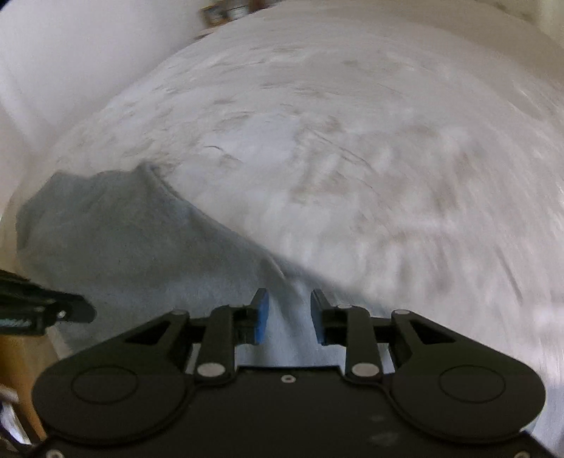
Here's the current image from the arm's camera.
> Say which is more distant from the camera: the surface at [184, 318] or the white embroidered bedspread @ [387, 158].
The white embroidered bedspread @ [387, 158]
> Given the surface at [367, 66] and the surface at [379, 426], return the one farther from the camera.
The surface at [367, 66]
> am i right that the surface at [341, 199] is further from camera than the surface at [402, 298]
Yes
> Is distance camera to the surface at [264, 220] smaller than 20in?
Yes
